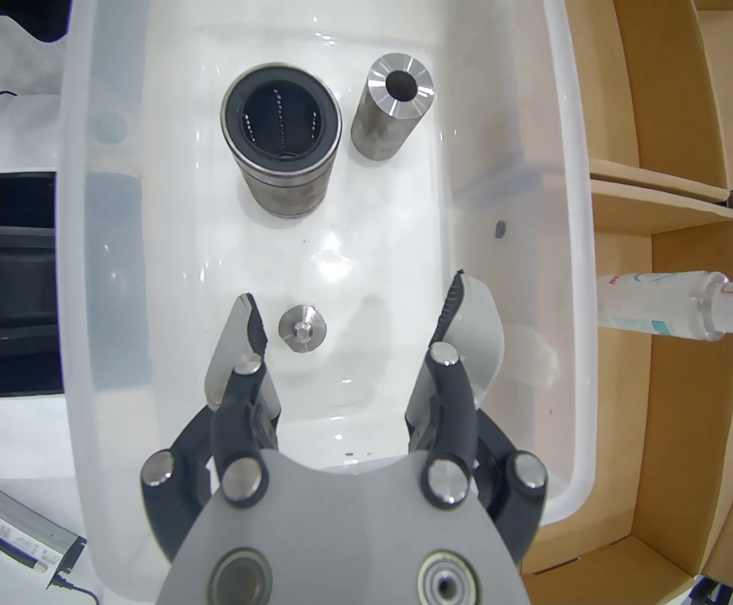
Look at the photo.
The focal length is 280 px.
If I'm looking through this camera, how far away is the surface at (529, 325)?
5.3 inches

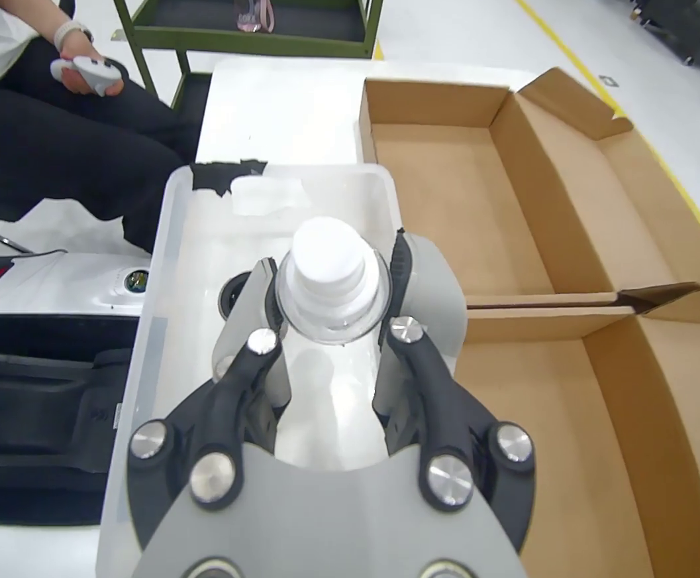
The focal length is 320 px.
If I'm looking through this camera, how far away is the surface at (307, 132)?
16.9 inches

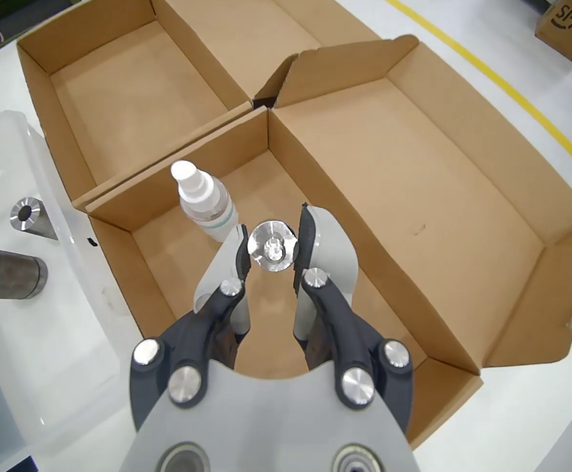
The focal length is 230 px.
If I'm looking through this camera, how far away is the surface at (243, 351)?
9.6 inches

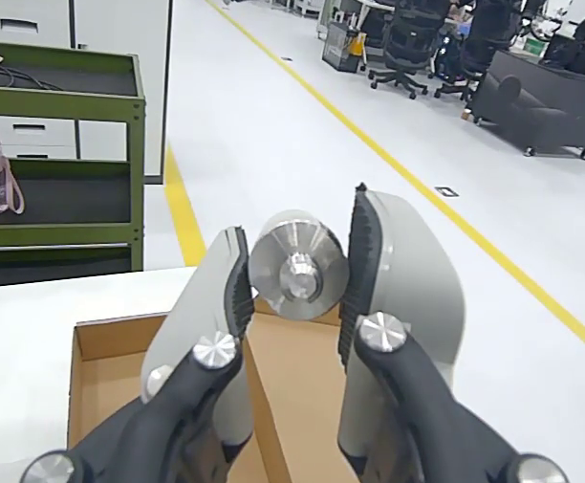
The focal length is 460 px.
If I'm looking through this camera, how far away is the surface at (63, 219)?
45.3 inches

